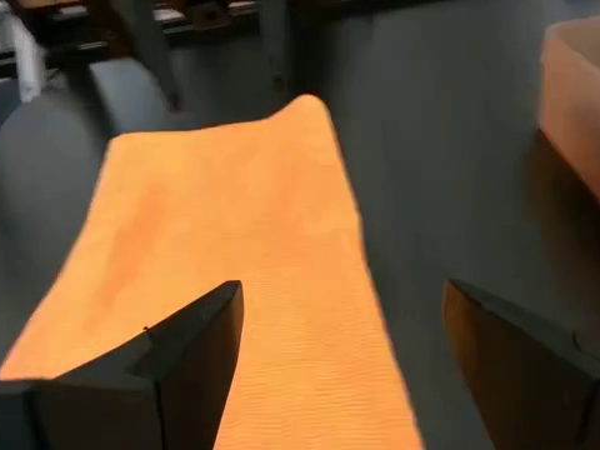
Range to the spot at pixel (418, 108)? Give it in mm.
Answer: approximately 353 mm
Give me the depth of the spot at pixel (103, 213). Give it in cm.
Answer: approximately 30.7 cm
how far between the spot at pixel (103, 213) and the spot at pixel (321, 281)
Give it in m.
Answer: approximately 0.184 m
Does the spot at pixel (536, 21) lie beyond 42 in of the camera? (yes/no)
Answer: no
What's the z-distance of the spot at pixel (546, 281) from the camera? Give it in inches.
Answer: approximately 8.2 in
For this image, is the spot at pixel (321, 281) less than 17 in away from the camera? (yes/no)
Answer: yes
